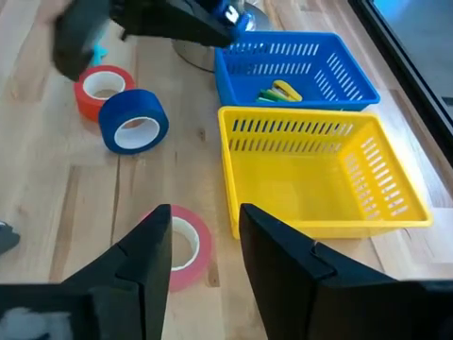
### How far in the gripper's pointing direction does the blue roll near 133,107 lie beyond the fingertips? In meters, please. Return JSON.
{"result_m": 0.164}

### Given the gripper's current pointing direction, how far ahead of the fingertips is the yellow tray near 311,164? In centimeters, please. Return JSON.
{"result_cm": 20.1}

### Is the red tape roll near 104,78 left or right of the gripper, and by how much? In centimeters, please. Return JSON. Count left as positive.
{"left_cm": 9.6}

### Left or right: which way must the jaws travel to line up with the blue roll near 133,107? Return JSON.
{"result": "left"}

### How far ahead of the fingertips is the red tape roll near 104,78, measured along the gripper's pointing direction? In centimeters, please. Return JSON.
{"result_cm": 24.6}

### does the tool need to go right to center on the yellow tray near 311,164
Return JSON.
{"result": true}

